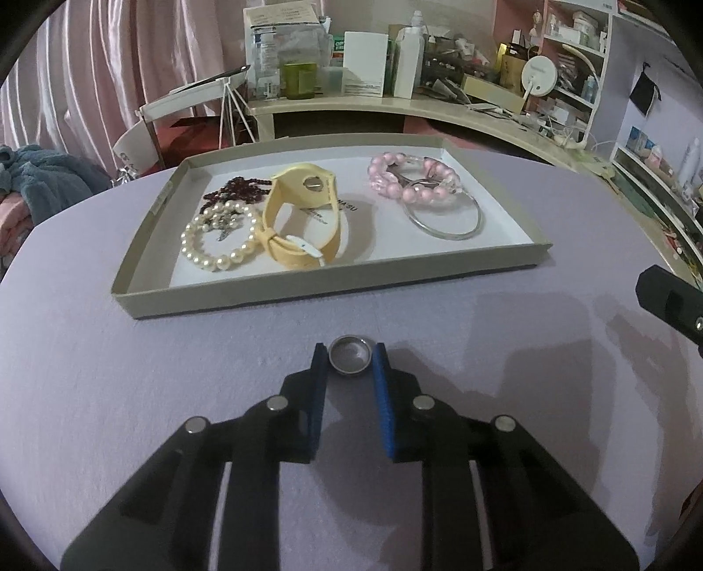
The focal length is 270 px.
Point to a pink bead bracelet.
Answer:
(413, 180)

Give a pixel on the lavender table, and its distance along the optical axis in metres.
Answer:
[131, 395], 0.104 metres

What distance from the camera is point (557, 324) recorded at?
0.464 ft

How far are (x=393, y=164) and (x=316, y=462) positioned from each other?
25.2 cm

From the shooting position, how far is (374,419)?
0.361 ft

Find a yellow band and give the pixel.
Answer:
(298, 219)

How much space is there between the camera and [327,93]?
55.1cm

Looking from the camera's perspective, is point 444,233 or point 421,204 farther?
point 421,204

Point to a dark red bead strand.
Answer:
[233, 191]

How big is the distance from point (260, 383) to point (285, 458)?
5.9 centimetres

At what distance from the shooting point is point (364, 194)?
21.9 cm

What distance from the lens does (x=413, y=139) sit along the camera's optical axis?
26.6 centimetres

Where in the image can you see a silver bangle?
(446, 219)

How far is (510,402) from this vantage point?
11.2 centimetres

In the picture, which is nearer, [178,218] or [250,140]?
[178,218]

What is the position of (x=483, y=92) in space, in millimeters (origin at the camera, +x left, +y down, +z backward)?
(-426, -624, -618)

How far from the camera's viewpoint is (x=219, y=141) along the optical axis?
466 millimetres

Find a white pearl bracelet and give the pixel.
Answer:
(220, 245)

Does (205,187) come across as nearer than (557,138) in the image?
Yes

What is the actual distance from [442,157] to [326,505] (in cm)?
32.5

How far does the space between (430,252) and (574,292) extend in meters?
0.130

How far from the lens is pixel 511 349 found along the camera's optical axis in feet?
0.431

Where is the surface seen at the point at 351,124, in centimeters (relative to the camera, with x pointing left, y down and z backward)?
(-0.2, -41.2, -59.7)
